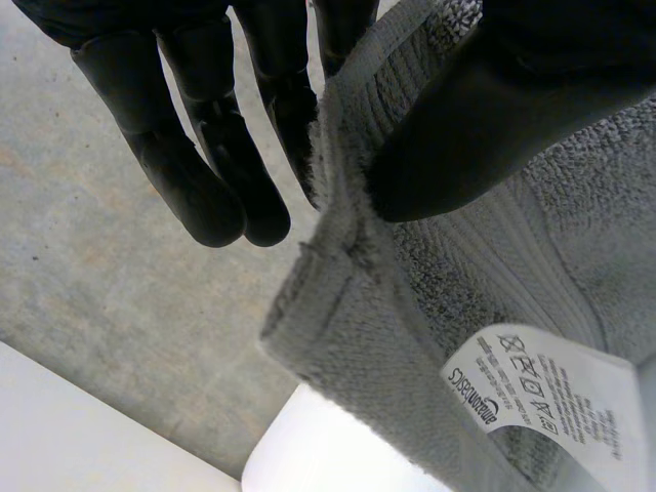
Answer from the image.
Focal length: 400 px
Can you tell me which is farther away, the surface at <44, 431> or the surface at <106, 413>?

the surface at <106, 413>

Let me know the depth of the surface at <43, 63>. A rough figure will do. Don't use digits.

sixty centimetres

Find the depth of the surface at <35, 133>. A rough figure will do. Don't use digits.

sixty centimetres

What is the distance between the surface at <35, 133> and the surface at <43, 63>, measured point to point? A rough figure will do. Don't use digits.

eleven centimetres

